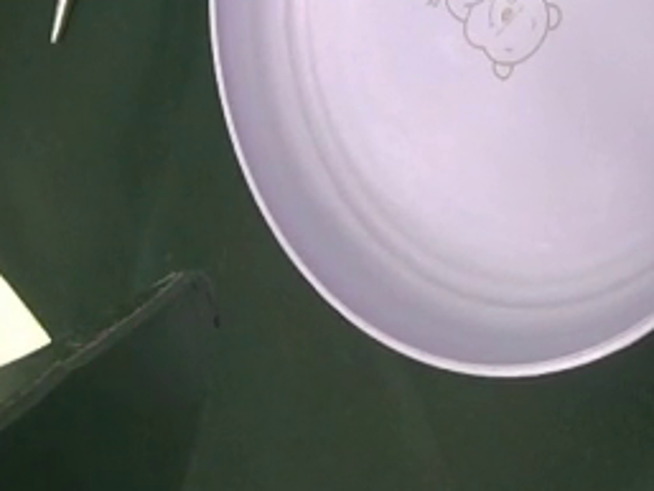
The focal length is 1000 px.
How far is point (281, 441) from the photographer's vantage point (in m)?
0.39

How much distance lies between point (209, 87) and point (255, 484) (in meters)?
0.15

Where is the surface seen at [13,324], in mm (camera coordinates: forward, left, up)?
(535, 154, -38)

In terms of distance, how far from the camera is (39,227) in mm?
503

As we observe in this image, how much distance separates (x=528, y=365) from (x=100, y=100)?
0.835 ft

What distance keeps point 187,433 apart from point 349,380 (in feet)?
0.69

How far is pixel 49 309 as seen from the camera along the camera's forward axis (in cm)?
50.5

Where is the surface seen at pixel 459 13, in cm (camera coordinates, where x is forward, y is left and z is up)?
(29.0, -3.9, 6.9)

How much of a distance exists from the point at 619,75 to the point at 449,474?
144mm

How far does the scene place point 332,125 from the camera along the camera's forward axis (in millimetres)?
327

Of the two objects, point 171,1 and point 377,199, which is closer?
point 377,199

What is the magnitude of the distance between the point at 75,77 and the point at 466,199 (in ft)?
0.77

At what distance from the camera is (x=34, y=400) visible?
10.3 centimetres

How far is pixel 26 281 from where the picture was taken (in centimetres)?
52.0

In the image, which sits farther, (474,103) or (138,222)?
(138,222)

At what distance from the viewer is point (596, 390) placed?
277 mm

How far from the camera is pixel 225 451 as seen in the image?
0.41 m

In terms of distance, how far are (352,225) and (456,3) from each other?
0.08 m

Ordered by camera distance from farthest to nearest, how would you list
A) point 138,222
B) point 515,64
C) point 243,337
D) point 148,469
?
point 138,222 > point 243,337 > point 515,64 > point 148,469

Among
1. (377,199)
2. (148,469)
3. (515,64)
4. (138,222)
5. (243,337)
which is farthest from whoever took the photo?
(138,222)

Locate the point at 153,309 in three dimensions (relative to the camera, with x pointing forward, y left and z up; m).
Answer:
(0.134, 0.022, -0.008)

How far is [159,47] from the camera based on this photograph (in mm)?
413

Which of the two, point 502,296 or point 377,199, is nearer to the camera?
point 502,296
